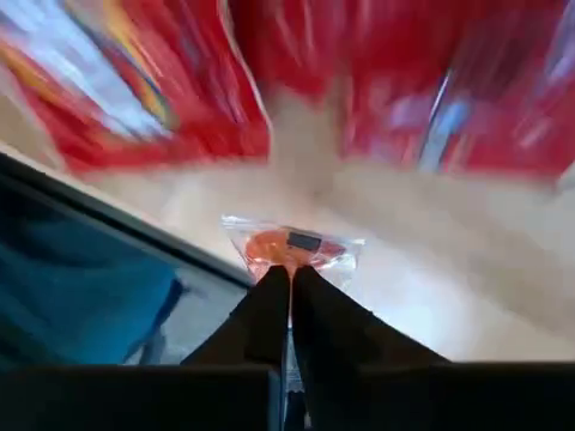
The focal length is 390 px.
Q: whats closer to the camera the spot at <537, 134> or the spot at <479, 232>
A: The spot at <537, 134>.
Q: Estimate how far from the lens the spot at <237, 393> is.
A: About 34 mm.
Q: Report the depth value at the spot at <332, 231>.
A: About 142 mm.
